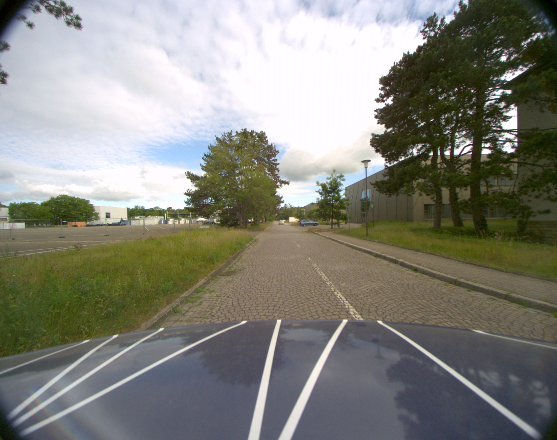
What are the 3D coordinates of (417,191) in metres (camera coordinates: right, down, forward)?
(9.16, -2.02, 12.97)

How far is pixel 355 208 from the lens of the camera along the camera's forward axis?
4779 cm

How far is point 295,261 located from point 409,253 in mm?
4973

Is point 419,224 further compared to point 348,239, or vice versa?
point 419,224

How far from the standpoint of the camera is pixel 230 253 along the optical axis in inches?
359

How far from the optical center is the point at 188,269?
5.47 metres

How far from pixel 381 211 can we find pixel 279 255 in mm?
33033

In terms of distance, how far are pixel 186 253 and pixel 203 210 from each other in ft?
93.7

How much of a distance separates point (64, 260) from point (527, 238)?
88.6ft

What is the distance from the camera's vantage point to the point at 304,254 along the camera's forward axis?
8.97 m

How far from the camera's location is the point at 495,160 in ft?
35.2

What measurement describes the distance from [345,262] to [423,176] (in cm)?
965

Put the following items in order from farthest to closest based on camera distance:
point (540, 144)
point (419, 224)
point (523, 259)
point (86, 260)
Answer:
point (419, 224)
point (540, 144)
point (86, 260)
point (523, 259)

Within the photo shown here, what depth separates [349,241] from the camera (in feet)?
44.2

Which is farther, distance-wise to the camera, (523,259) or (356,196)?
(356,196)

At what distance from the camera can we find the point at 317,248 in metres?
11.2

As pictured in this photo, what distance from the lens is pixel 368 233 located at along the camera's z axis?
13624mm

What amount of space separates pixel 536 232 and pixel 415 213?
43.1 feet

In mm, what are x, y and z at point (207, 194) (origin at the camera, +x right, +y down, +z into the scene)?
(-12835, -4958, 34674)

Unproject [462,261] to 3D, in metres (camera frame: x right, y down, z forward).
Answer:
(6.02, 1.29, 6.44)

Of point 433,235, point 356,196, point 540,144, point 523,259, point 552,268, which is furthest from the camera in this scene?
point 356,196

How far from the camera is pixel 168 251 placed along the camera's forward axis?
28.2 ft

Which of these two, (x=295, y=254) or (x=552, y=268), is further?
(x=295, y=254)
